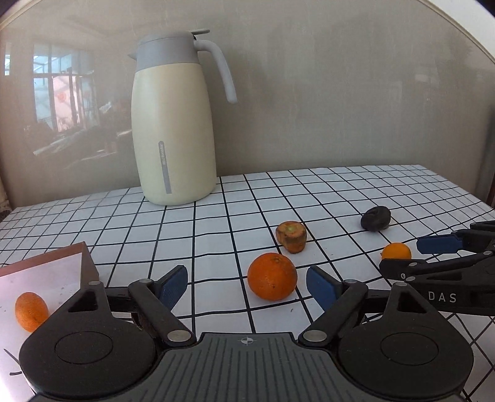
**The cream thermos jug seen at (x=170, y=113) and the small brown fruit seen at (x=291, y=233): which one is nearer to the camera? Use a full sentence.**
Between the cream thermos jug seen at (x=170, y=113) and the small brown fruit seen at (x=291, y=233), the one that comes first in depth is the small brown fruit.

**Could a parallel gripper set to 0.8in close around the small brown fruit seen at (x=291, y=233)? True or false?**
False

